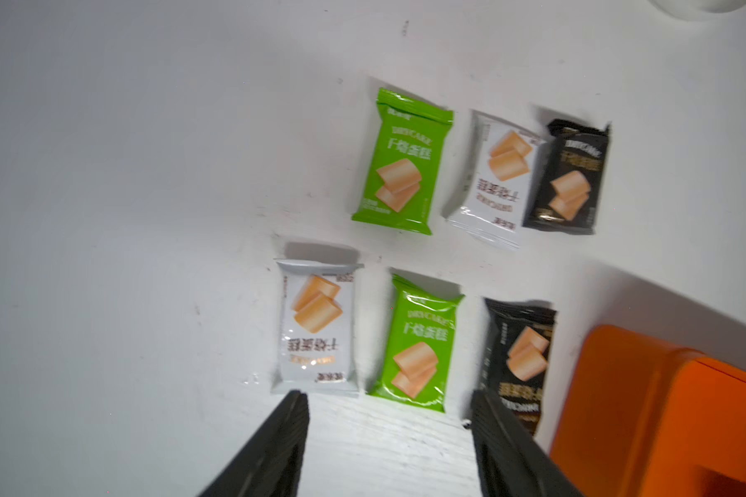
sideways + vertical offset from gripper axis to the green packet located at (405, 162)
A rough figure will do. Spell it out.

Nine millimetres to the right, fifty millimetres up

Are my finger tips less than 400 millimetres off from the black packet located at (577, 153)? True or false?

True

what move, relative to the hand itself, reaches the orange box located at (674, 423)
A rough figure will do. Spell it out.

Two hundred eighteen millimetres to the right, one hundred twenty-five millimetres down, seventy millimetres forward

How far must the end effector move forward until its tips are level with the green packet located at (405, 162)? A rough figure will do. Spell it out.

One hundred twenty-two millimetres

